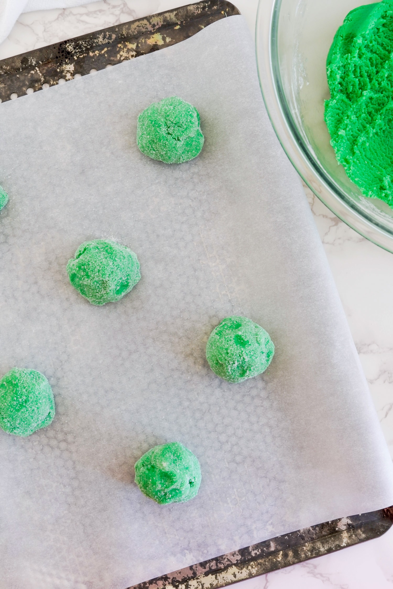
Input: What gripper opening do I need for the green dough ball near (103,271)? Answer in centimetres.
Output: 4.1 centimetres
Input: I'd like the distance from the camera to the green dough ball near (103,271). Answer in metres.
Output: 0.374 metres
